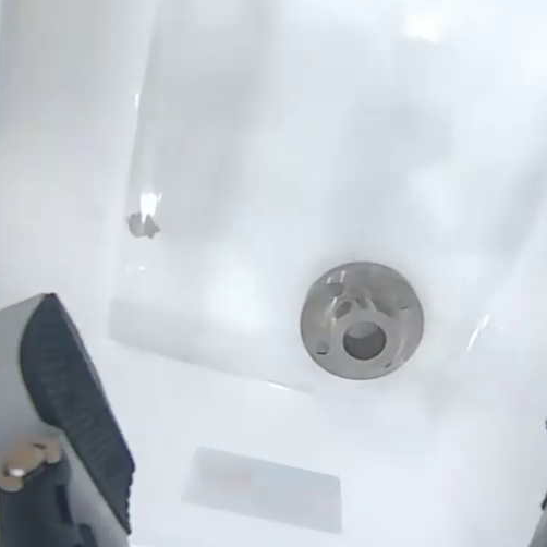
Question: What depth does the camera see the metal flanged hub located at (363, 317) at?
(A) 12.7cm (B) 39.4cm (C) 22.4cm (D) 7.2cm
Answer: (C)

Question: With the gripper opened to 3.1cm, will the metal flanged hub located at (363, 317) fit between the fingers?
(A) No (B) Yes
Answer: (A)

